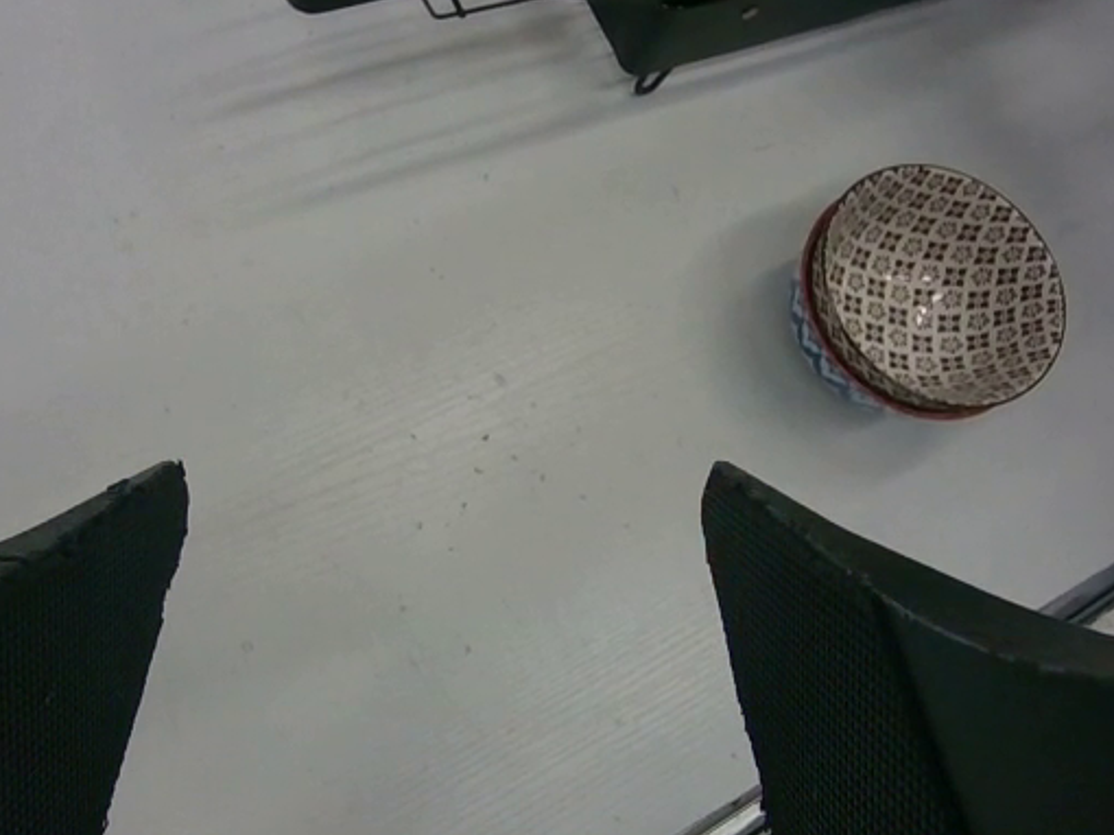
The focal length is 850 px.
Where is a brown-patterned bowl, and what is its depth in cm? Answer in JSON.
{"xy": [940, 291], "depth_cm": 42.0}
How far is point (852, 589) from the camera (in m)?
0.092
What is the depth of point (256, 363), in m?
0.385
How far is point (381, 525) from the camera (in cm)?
37.4
